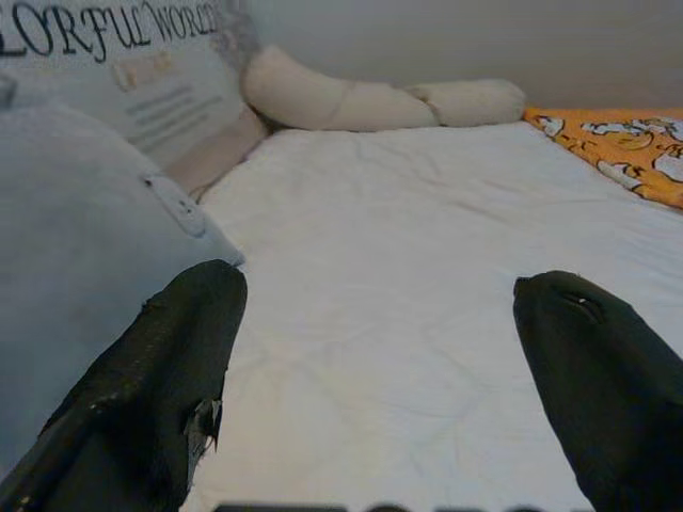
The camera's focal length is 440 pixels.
farther from camera (point <483, 287> vs the grey pillow seen at <75, 245>) = Point <483, 287>
farther from camera (point <41, 37> vs point <162, 331>) = Point <41, 37>
farther from camera (point <204, 412> vs point <480, 304>) = Point <480, 304>
